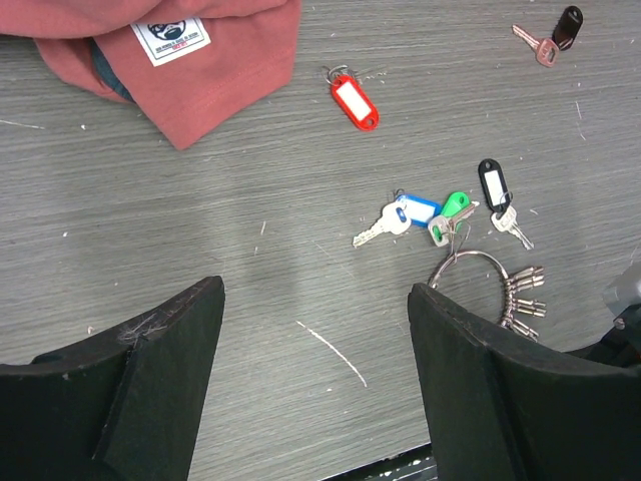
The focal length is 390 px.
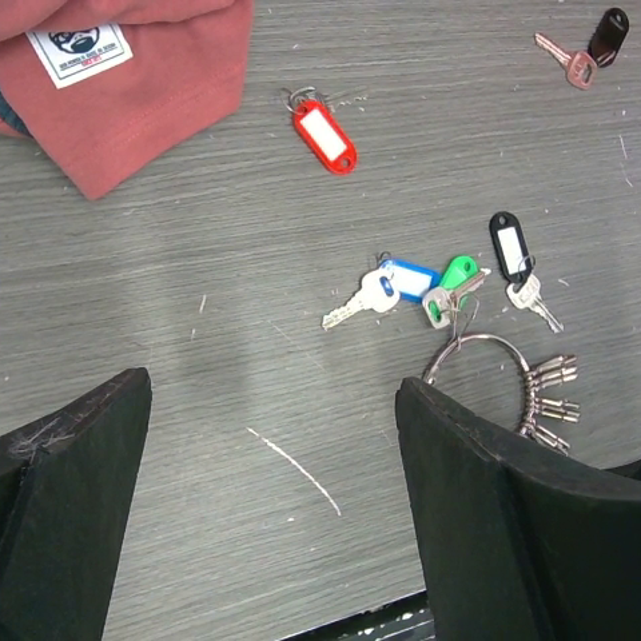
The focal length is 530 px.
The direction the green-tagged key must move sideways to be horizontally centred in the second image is left.
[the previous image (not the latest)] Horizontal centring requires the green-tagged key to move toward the left.
